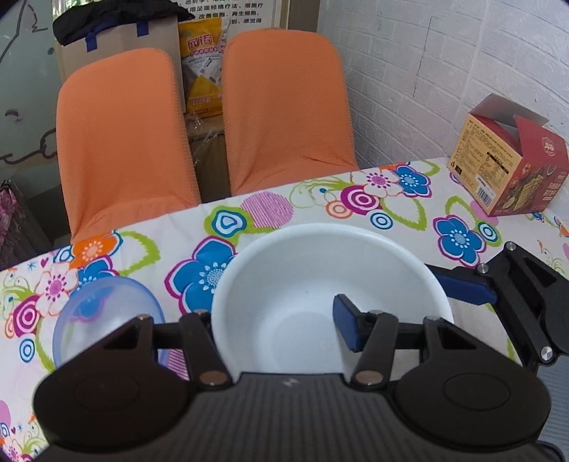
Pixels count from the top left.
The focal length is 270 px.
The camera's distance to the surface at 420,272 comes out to 12.6 cm.
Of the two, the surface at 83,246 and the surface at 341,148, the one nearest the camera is the surface at 83,246.
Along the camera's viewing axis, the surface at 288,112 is 66.1 cm out.
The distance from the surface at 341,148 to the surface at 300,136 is 13.9 cm.
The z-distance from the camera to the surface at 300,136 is 71.0 cm.
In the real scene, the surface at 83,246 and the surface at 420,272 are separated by 32.1 cm, point to point.
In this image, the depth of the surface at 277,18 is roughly 83.2 cm.
